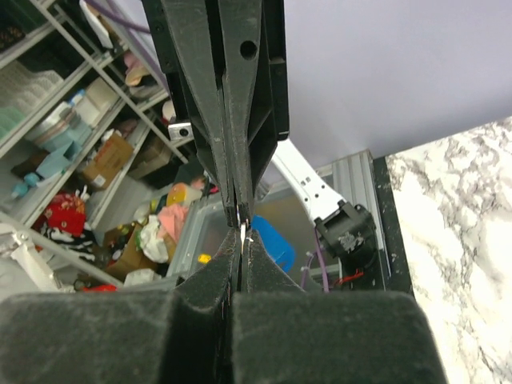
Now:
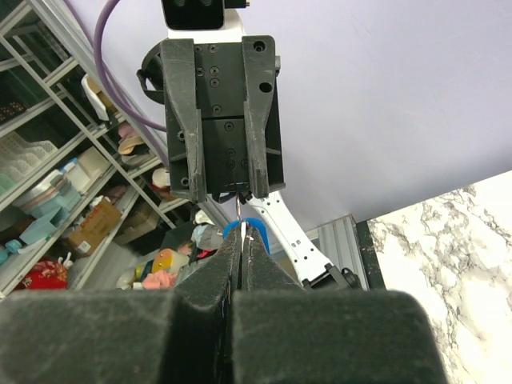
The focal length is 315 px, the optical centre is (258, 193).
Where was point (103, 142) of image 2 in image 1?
[110, 73]
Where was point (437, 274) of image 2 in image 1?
[456, 214]
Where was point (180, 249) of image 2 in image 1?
[193, 183]
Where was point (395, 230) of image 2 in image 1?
[415, 166]
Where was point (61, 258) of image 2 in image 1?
[78, 191]
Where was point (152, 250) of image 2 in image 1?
[166, 184]
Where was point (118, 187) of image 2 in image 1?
[128, 121]
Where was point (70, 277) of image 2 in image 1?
[88, 209]
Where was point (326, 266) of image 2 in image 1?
[339, 202]
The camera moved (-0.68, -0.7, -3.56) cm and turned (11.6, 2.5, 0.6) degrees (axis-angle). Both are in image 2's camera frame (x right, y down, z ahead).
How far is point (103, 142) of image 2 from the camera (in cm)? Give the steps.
In image 1: (110, 73)
Lens distortion: small
Corrected for the turn = (110, 73) rotated by (-11.6, -2.5, -0.6) degrees = (100, 141)
Shift in x = 100 - 103 = -3 px, too small to triangulate
Depth ≈ 245.0 cm
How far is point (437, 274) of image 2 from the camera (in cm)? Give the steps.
In image 1: (456, 214)
Lens distortion: small
Corrected for the turn = (456, 214) rotated by (-11.6, -2.5, -0.6) degrees = (444, 276)
Shift in x = 444 - 437 = 7 px, too small to triangulate
Depth ≈ 57.6 cm
